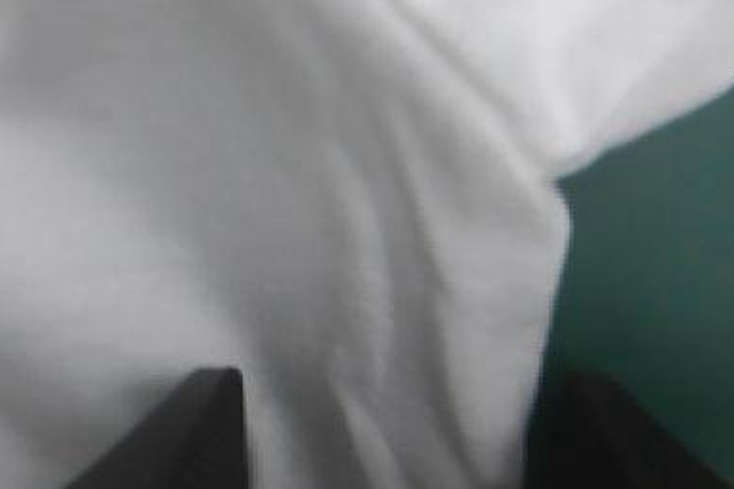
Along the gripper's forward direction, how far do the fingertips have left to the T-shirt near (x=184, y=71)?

About 0.6 inches along the axis.

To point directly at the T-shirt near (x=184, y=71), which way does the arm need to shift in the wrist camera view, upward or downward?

Go up.

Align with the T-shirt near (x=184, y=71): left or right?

That's left.

